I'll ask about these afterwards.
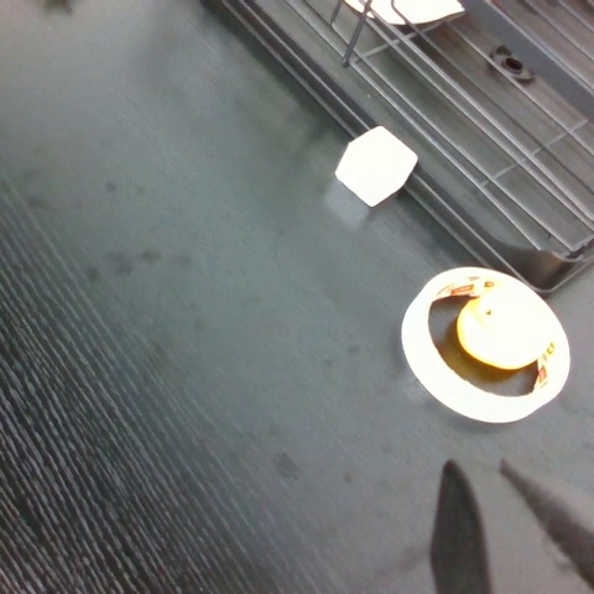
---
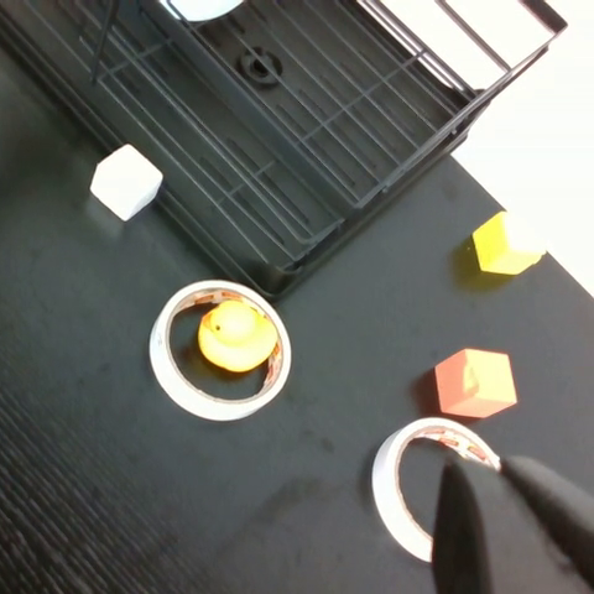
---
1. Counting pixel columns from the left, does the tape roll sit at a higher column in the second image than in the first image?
No
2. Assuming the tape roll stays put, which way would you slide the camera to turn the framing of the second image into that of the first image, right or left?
Left
